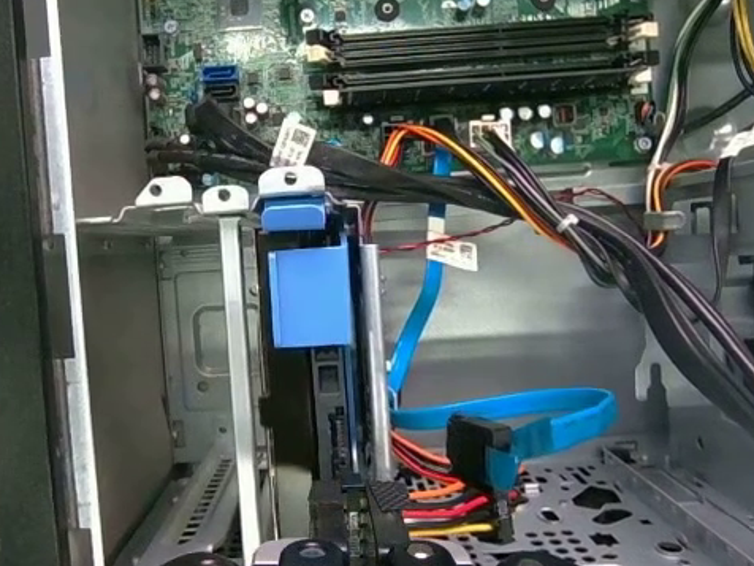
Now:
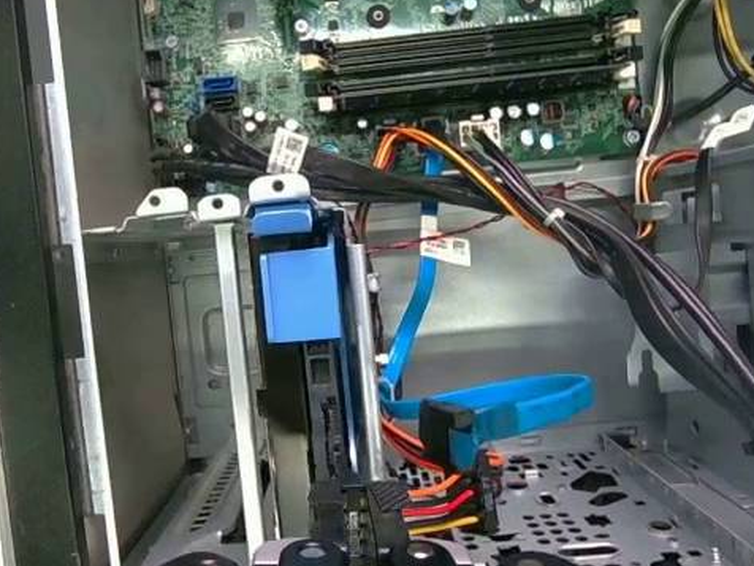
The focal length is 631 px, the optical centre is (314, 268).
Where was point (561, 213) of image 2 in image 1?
[575, 219]
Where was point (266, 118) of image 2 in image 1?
[268, 110]
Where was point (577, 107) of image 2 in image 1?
[588, 110]
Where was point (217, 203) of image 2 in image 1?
[224, 195]
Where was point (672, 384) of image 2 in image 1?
[682, 399]
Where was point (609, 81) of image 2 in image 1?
[622, 85]
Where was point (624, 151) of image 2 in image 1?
[635, 158]
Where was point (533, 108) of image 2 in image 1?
[544, 110]
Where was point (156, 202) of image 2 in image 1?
[157, 191]
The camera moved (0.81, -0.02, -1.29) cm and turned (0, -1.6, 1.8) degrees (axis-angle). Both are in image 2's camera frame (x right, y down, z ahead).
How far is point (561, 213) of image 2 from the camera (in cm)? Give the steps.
In image 1: (575, 219)
Lens distortion: small
Corrected for the turn = (575, 219) rotated by (0, 1.6, -1.8) degrees = (594, 210)
Disparity in x = 594 − 561 = 33 px
Pixels from centre = 594 − 314 = 280 px
Depth = (focal length × move right − pixels from centre × move ahead) / disparity = (631 × 0.81 − 280 × (-1.29)) / 33 = (511.11 − (-361.2)) / 33 = 872.31 / 33 = 26.4 cm
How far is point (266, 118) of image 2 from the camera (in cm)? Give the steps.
In image 1: (268, 110)
Lens distortion: small
Corrected for the turn = (268, 110) rotated by (0, 1.6, -1.8) degrees = (281, 112)
Disparity in x = 281 − 266 = 15 px
Pixels from centre = 281 − 314 = -33 px
Depth = (focal length × move right − pixels from centre × move ahead) / disparity = (631 × 0.81 − (-33) × (-1.29)) / 15 = (511.11 − 42.57) / 15 = 468.54 / 15 = 31.2 cm
